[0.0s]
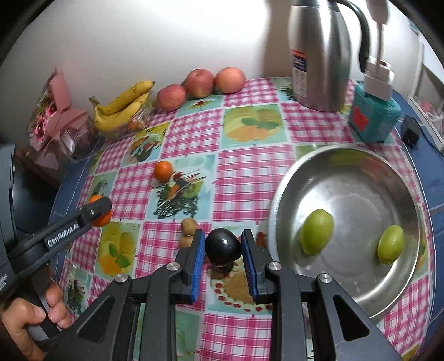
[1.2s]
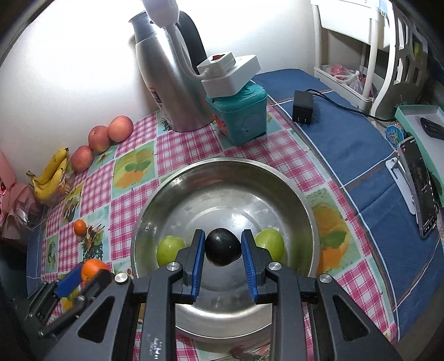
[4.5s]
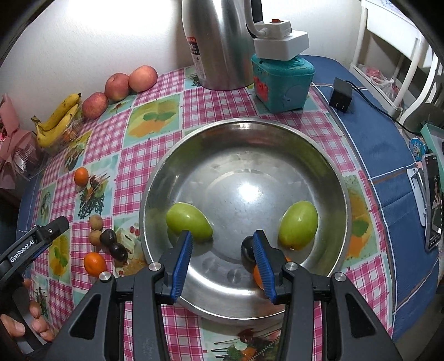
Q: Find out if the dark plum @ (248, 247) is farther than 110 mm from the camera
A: yep
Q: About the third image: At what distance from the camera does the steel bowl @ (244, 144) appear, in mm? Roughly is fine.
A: 221 mm
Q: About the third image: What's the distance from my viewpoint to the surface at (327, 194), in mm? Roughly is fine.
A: 171 mm
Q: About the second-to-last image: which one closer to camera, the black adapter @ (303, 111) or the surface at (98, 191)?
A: the black adapter @ (303, 111)
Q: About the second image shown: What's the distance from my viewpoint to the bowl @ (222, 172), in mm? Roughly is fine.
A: 241 mm
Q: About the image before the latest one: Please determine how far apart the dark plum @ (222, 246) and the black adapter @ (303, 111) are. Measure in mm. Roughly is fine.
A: 272 mm
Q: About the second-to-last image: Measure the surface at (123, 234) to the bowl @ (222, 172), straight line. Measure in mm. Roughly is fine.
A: 198 mm
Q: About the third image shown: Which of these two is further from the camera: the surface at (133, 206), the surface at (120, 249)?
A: the surface at (133, 206)
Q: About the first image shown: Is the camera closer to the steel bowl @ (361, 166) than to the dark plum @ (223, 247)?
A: nope
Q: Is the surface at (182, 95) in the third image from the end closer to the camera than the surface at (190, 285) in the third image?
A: nope
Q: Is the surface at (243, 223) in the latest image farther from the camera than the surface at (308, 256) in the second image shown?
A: yep
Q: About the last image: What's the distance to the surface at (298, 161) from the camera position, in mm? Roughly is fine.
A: 198 mm
